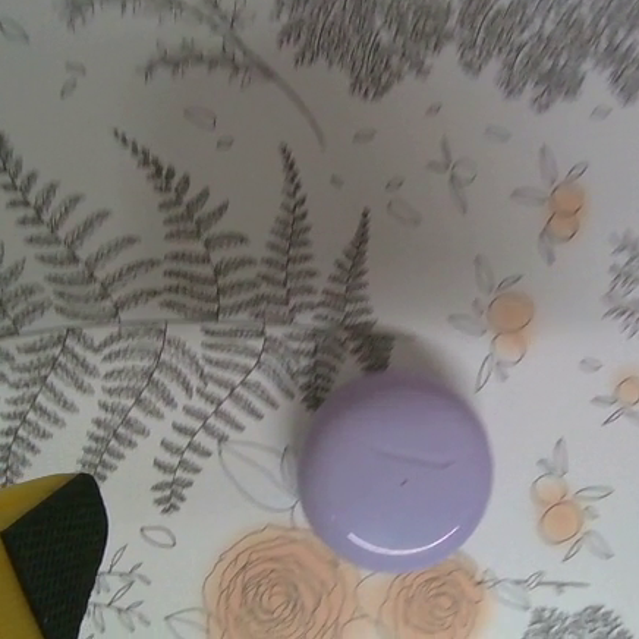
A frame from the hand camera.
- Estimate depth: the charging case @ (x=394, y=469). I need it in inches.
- The depth is 5.3 inches.
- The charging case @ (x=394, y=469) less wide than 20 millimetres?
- no
